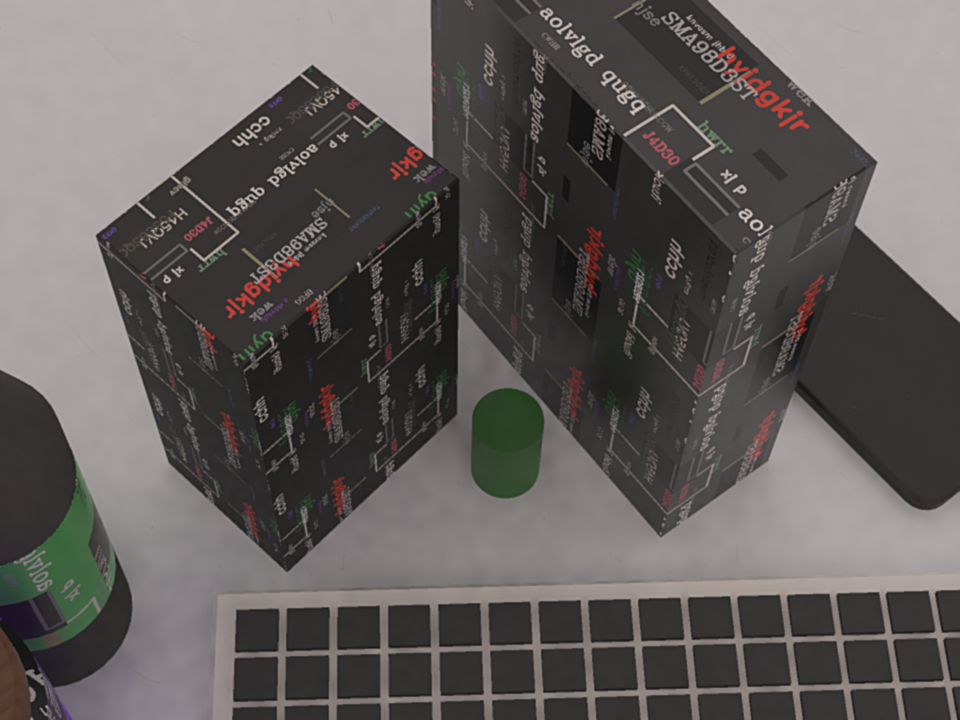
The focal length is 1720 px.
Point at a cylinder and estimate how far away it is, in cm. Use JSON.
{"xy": [506, 442], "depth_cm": 65.5}
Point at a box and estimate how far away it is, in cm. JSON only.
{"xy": [642, 227], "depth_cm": 54.5}
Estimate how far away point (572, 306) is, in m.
0.628
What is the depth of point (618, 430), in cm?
65.7
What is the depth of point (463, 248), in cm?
69.1
